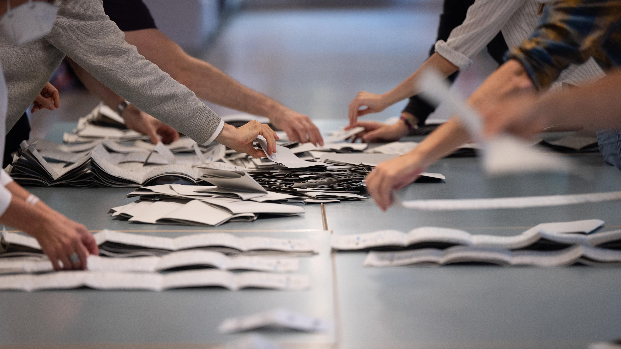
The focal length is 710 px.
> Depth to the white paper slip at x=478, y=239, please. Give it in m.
I'd estimate 1.38 metres.
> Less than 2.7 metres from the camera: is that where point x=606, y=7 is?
yep
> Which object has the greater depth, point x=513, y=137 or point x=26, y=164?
Farther: point x=26, y=164
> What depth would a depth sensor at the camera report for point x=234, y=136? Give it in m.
Looks like 1.66 metres.
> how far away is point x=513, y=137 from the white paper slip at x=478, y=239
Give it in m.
About 0.26 metres, straight-line.
